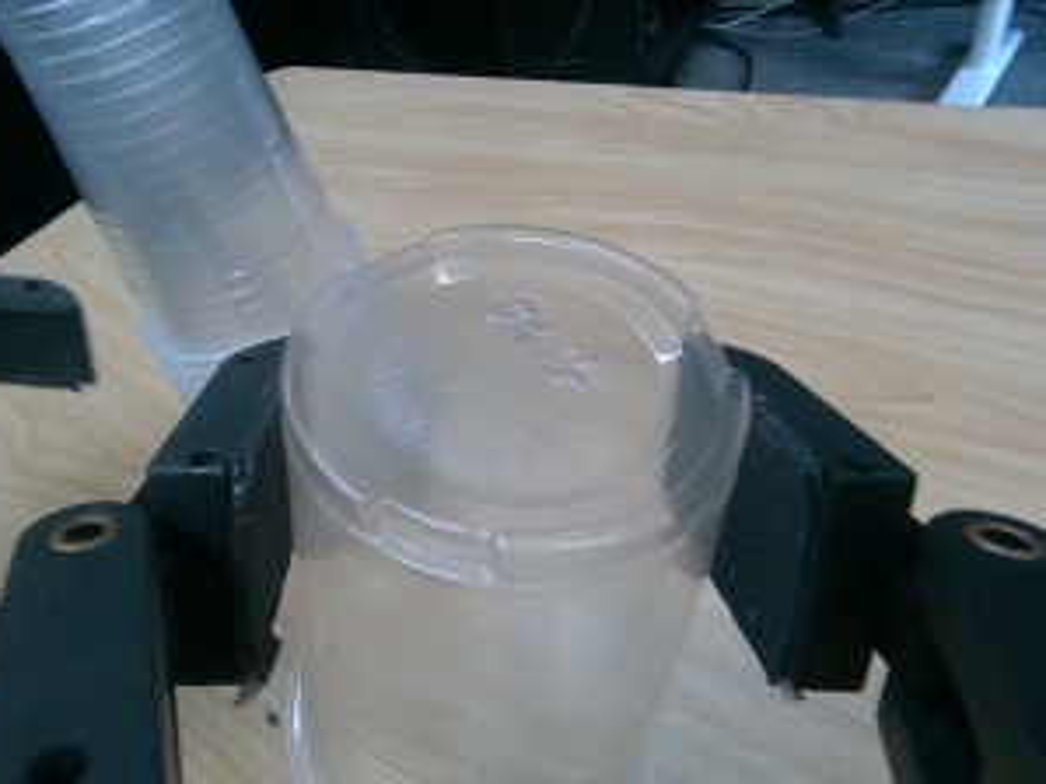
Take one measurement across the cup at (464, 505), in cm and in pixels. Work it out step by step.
True span ≈ 4.7 cm
Opposite edges: (292, 505), (722, 505)
Span in the image = 722 − 292 = 430 px
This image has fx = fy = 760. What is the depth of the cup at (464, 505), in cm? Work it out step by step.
Depth = focal length × true span / span in the image = 760 × 4.7 / 430 = 8.3 cm
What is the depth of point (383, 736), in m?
0.096
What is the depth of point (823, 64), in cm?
155.2
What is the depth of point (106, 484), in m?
0.313
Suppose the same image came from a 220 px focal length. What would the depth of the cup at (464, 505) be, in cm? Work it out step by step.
Depth = focal length × true span / span in the image = 220 × 4.7 / 430 = 2.4 cm
